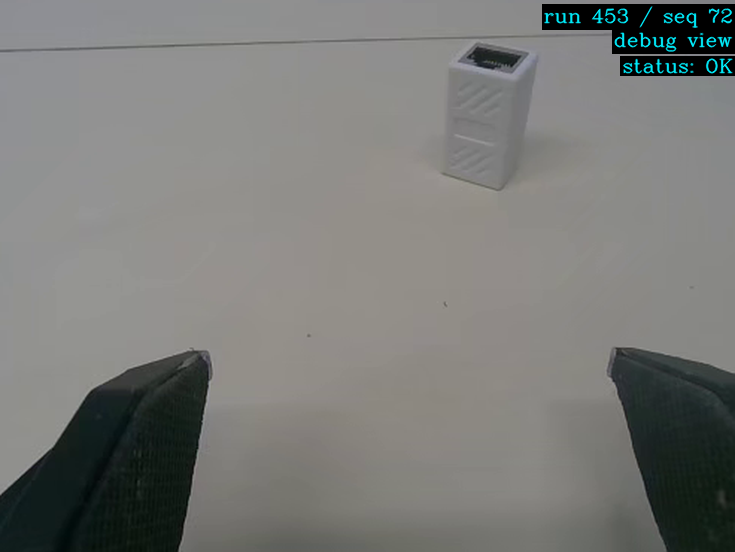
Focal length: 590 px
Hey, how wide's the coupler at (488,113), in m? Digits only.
0.024
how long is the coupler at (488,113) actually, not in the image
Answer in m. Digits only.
0.038
